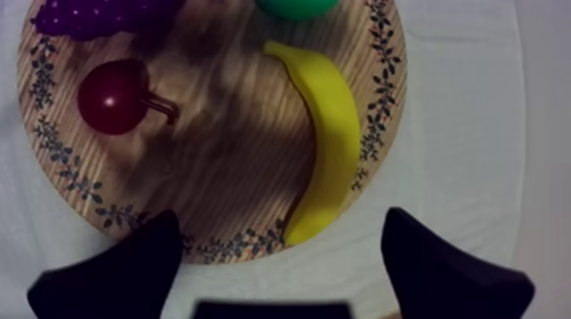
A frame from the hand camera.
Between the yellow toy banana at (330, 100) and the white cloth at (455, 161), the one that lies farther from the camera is the white cloth.
